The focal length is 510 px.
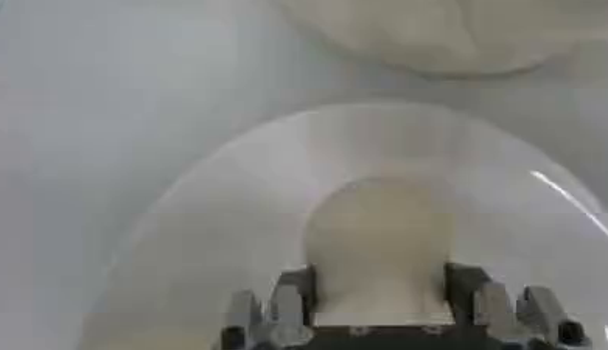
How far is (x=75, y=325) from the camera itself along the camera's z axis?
0.279m

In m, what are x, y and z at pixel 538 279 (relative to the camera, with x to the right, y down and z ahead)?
(0.128, 0.057, 0.266)

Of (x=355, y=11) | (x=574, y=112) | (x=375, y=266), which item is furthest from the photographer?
(x=574, y=112)

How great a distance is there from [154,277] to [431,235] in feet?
0.469

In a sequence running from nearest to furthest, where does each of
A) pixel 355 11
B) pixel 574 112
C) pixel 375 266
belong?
pixel 375 266 < pixel 355 11 < pixel 574 112

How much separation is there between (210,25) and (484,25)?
0.191 m

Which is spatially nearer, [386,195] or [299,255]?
[386,195]

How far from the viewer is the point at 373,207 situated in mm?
202

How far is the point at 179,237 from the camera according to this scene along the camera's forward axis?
0.268m

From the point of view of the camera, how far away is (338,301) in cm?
19.4

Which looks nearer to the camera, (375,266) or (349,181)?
(375,266)

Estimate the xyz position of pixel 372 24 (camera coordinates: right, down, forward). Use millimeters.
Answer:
(37, -80, 265)

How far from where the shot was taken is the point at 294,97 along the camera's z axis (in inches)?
11.98

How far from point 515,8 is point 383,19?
94 mm

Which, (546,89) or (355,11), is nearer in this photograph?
(355,11)

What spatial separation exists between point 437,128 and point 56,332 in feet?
0.744

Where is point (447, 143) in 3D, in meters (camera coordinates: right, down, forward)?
(0.079, -0.017, 0.271)

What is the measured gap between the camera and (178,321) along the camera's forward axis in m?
0.265

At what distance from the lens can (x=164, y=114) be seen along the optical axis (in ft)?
1.000

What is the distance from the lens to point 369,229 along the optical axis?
0.650ft

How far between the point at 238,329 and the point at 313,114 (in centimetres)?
15.5

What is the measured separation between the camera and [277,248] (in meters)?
0.274

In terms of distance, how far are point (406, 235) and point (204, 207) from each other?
11.6 cm
